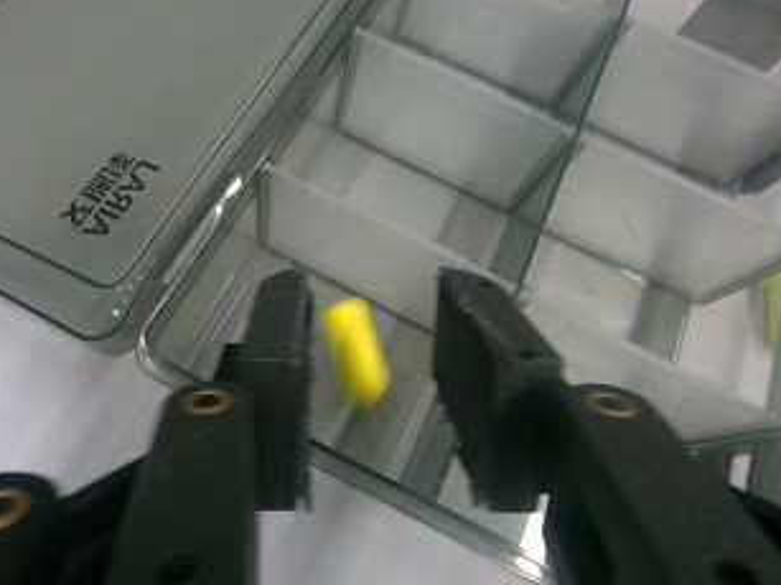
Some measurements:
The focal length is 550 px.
<question>Measure the width of the yellow plug from the image.
1) 2.6 cm 2) 1.3 cm</question>
<answer>2</answer>
<question>The yellow plug, length end to end?
1) 2.8 cm 2) 1.8 cm</question>
<answer>1</answer>
<question>i need the depth for the yellow plug
1) 14.2 cm 2) 8.5 cm 3) 23.5 cm 4) 39.1 cm</question>
<answer>1</answer>
